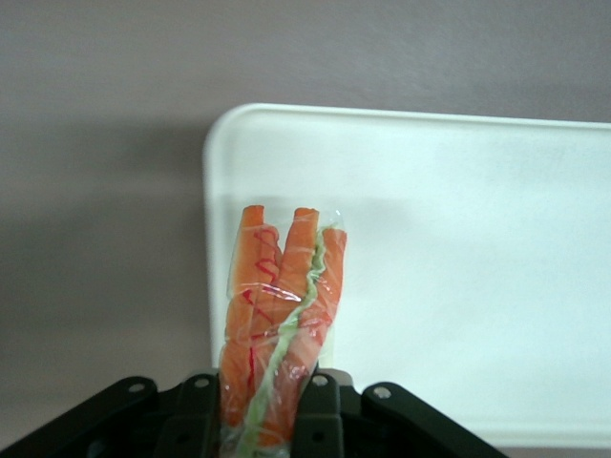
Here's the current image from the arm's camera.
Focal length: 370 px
Please report the distance between the lens and pixel x=538, y=273.
Answer: 269 millimeters
The cream rectangular plastic tray located at x=449, y=258 and pixel x=281, y=96: which of them is farther from the lens?
Answer: the cream rectangular plastic tray located at x=449, y=258
Is pixel x=35, y=184 or pixel x=96, y=391 the nearer one?
Answer: pixel x=35, y=184
